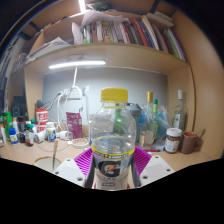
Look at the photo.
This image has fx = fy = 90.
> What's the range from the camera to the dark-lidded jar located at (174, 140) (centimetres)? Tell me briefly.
Estimated at 30.9 centimetres.
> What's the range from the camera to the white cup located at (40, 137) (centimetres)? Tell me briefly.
Estimated at 33.9 centimetres.
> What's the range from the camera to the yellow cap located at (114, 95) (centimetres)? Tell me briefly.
Estimated at 9.3 centimetres.
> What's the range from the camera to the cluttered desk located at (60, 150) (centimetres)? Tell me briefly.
Estimated at 33.1 centimetres.
